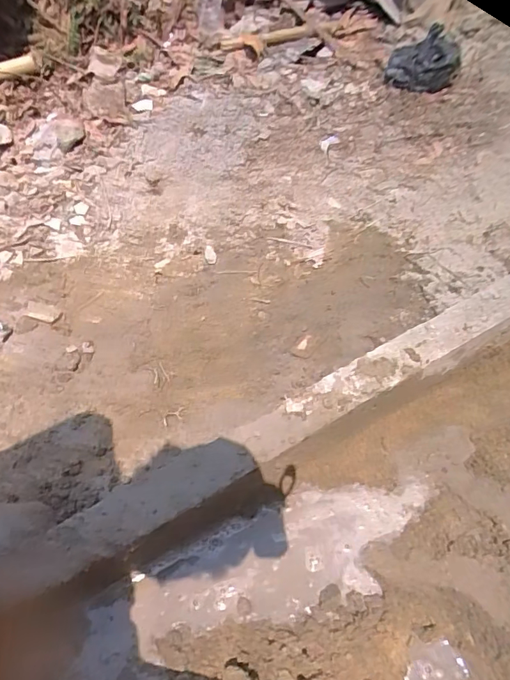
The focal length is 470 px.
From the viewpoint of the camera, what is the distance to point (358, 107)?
1.464 m

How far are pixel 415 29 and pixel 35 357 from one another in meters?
1.786

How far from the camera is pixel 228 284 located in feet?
3.371

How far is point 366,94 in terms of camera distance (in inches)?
59.07

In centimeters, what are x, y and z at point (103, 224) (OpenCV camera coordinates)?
(-37.9, -29.1, 116.9)

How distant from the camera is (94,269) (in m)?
1.075

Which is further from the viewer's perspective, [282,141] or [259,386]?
[282,141]

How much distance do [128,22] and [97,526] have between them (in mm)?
1776

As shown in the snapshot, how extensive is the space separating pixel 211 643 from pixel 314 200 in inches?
38.42

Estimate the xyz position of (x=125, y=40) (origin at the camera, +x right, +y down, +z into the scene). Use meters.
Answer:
(-0.482, -1.116, 1.736)

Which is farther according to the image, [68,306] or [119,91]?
[119,91]

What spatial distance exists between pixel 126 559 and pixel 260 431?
0.243 metres

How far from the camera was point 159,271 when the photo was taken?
1059 mm

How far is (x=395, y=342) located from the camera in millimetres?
751

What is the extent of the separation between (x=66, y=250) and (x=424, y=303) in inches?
32.51

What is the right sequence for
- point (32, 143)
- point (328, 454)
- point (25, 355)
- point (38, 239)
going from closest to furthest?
point (328, 454)
point (25, 355)
point (38, 239)
point (32, 143)

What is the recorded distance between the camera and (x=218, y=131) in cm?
139.6

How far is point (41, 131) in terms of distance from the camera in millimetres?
1359

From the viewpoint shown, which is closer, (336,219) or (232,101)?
(336,219)

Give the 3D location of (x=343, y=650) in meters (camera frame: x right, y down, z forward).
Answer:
(0.111, 0.388, 0.582)

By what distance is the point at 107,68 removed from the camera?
5.399 feet

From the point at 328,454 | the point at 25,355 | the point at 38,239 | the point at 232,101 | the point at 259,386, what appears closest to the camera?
the point at 328,454

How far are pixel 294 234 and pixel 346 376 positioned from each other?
0.506 metres
